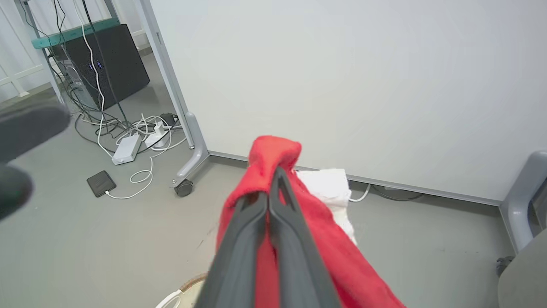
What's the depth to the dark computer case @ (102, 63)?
about 1.610 meters
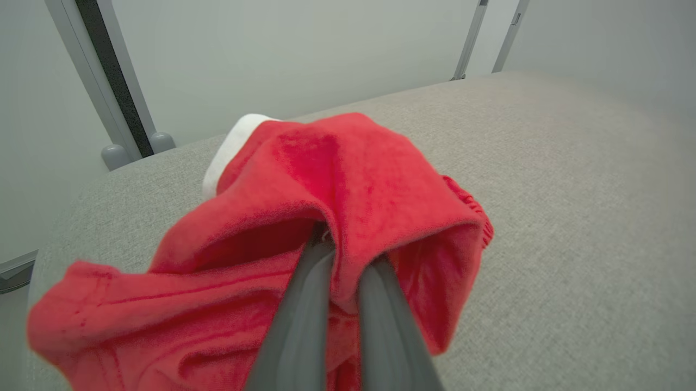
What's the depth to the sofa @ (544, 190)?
about 0.240 meters
